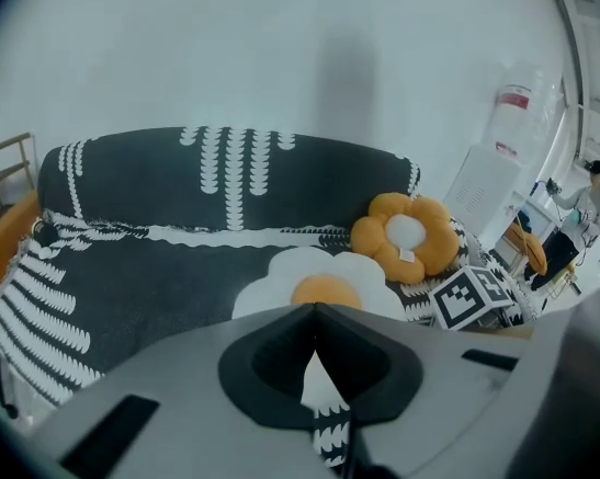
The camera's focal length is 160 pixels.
(1) Work out how far the point at <421, 240> is from the camera's viewpoint.
Solution: 40.8 cm
(2) the point at <302, 132> or the point at <207, 150> nearer to camera
Solution: the point at <207, 150>
(3) Depth estimate for the point at <410, 94>, please.
Solution: 35.3 cm
(4) Estimate how far from the lens the point at <314, 156> is.
Solution: 42.2 cm
